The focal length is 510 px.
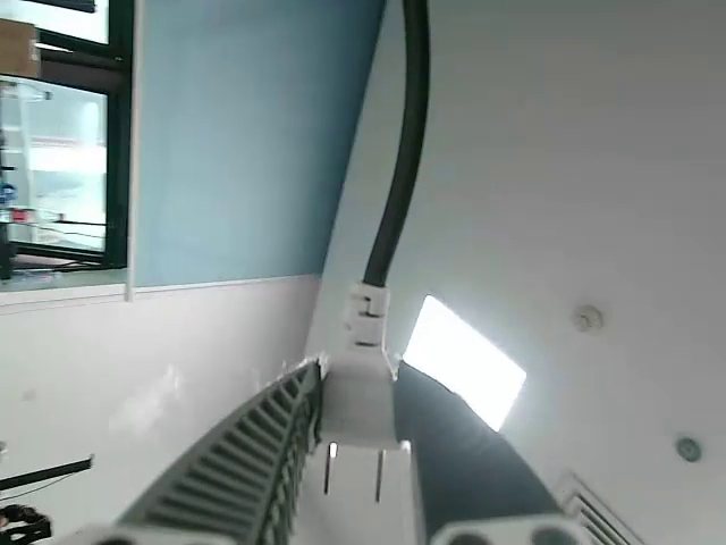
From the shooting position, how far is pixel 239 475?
89 millimetres

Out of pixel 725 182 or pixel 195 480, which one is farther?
pixel 725 182

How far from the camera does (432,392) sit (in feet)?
0.373

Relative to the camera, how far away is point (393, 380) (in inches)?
4.79

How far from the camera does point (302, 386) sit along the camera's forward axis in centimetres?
11.4

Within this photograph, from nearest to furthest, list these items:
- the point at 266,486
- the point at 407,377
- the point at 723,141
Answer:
the point at 266,486, the point at 407,377, the point at 723,141

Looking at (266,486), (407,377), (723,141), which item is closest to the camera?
(266,486)

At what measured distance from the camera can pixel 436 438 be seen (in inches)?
3.92

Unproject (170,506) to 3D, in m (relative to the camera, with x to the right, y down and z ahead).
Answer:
(-0.029, 0.038, 0.083)

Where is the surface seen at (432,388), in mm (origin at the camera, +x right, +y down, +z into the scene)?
(18, 27, 115)

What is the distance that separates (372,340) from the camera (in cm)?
12.8

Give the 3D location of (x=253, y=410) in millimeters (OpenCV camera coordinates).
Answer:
(-20, 29, 104)

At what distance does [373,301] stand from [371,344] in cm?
1.1

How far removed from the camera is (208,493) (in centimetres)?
8.5

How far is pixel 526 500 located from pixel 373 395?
4.6 centimetres

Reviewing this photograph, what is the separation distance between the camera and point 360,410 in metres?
0.122

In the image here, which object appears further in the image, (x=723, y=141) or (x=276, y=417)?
(x=723, y=141)

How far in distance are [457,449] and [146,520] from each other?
5.4cm

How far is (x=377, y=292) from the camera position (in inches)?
5.09

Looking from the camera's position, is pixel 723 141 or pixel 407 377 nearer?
pixel 407 377

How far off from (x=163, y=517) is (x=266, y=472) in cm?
1.7
